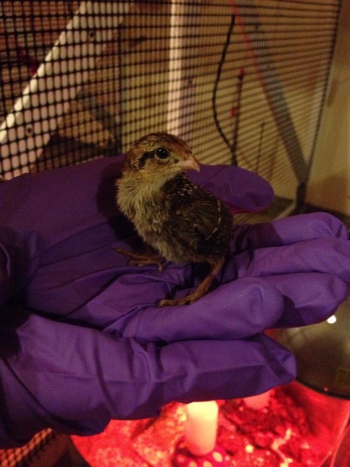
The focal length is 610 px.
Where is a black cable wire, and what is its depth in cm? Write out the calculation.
Position in the image: (216, 90)
Opposite edges: (233, 14), (233, 163)
Span in the image = 163 − 14 = 149 px
True span ≈ 22.0 cm
Distance from the camera = focal length × true span ÷ span in the image = 610 × 22.0 ÷ 149 = 90.1 cm
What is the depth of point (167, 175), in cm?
54.5
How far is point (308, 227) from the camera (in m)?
0.60
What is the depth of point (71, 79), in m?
0.71
